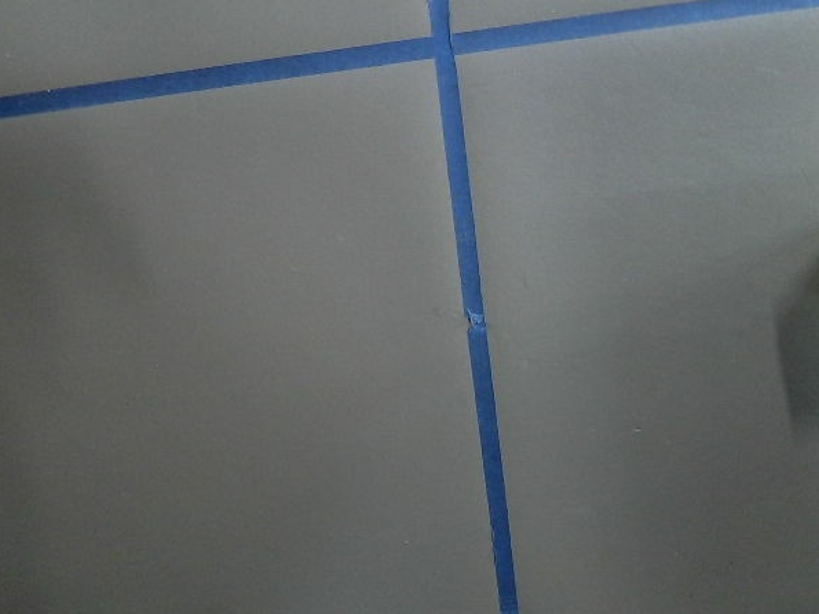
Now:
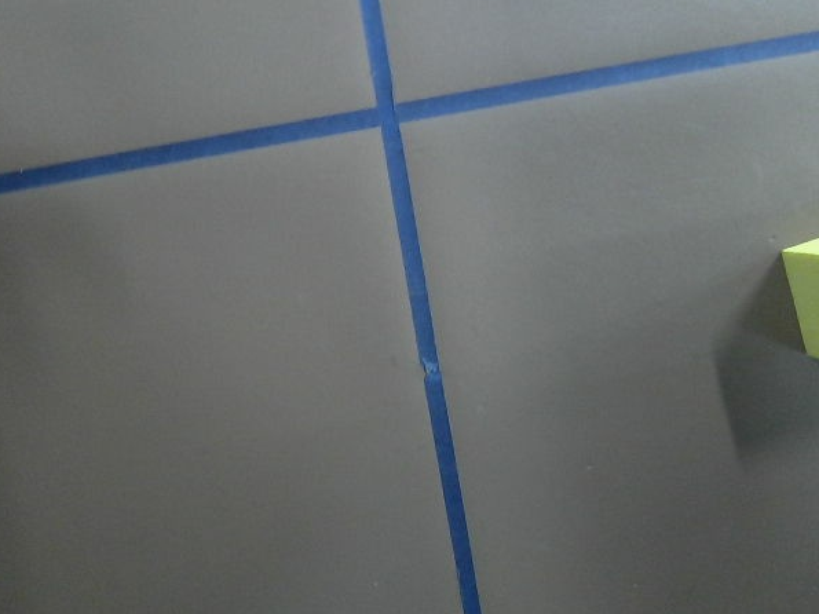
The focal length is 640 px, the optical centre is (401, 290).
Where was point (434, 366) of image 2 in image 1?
[479, 318]
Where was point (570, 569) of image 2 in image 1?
[609, 534]
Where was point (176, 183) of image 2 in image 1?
[214, 111]
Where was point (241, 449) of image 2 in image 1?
[273, 396]
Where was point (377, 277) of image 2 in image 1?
[424, 221]
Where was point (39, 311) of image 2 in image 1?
[65, 243]
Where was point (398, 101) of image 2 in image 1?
[455, 30]
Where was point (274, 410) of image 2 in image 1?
[309, 358]
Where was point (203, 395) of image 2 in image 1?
[235, 339]
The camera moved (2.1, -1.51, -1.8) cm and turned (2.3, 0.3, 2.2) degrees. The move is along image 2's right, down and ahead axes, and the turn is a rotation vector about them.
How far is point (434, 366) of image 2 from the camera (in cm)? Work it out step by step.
Same point in image 1: (479, 318)
Lens distortion: small
Corrected for the turn = (479, 318) rotated by (-2.3, -0.3, -2.2) degrees = (477, 341)
Disparity in x = 477 − 434 = 43 px
Pixels from centre = 477 − 401 = 76 px
Depth = (focal length × move right − pixels from centre × move ahead) / disparity = (640 × 2.1 − 76 × (-1.8)) / 43 = (1344 − (-136.8)) / 43 = 1480.8 / 43 = 34.4 cm
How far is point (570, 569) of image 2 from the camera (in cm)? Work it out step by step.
Same point in image 1: (609, 534)
Lens distortion: small
Corrected for the turn = (609, 534) rotated by (-2.3, -0.3, -2.2) degrees = (618, 555)
Disparity in x = 618 − 570 = 48 px
Pixels from centre = 618 − 401 = 217 px
Depth = (focal length × move right − pixels from centre × move ahead) / disparity = (640 × 2.1 − 217 × (-1.8)) / 48 = (1344 − (-390.6)) / 48 = 1734.6 / 48 = 36.1 cm
